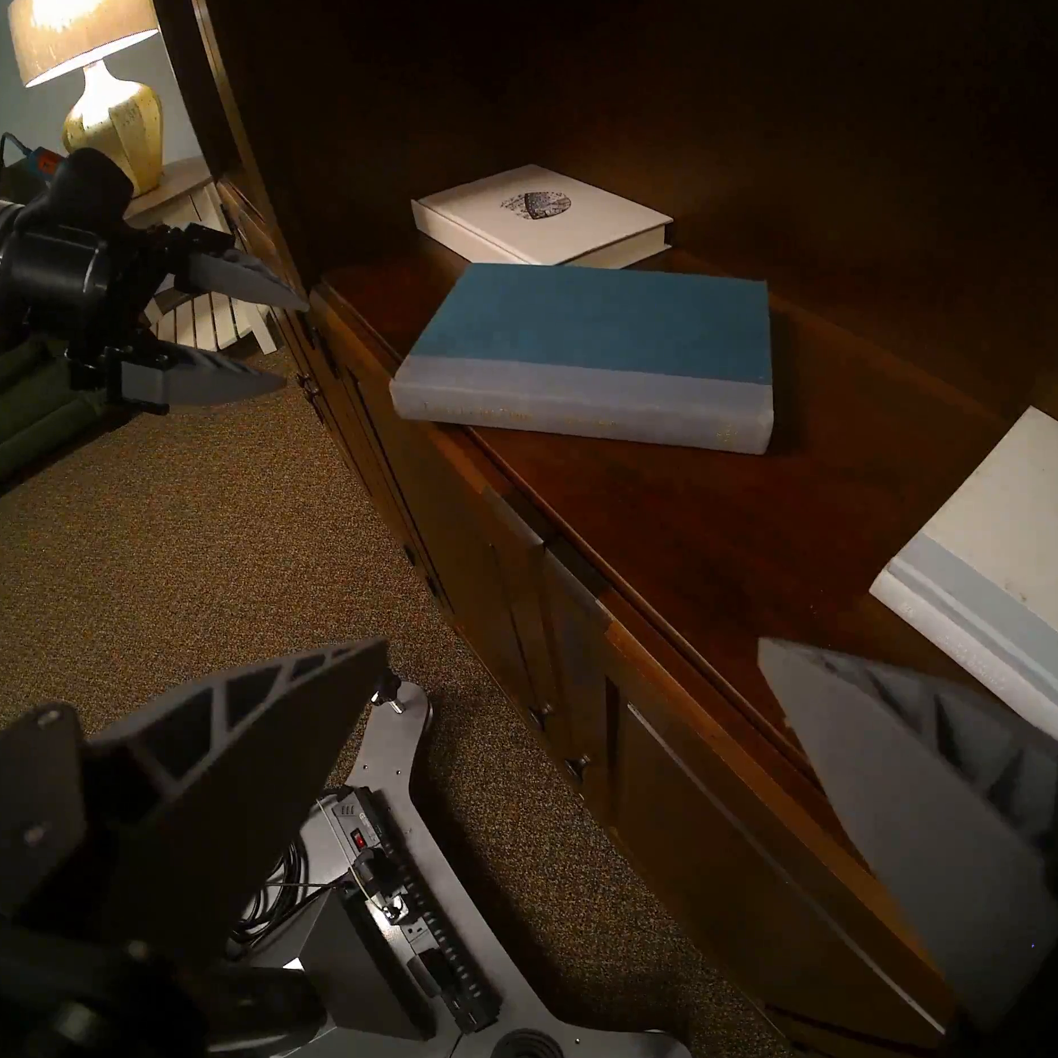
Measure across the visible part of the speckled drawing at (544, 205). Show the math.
Real size ≈ 6.9 cm
Edge pixels: (502, 207), (571, 204)
Size in pixels = √((571 - 502)² + (207 - 204)²) = 69 px
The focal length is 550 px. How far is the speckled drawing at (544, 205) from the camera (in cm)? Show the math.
Distance from the camera = focal length · real size / size in pixels = 550 · 6.9 / 69 = 55.0 cm
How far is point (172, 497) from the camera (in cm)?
142.5
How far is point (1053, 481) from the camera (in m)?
0.28
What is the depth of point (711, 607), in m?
0.27
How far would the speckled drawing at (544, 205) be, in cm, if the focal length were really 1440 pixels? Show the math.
Distance from the camera = focal length · real size / size in pixels = 1440 · 6.9 / 69 = 144.0 cm
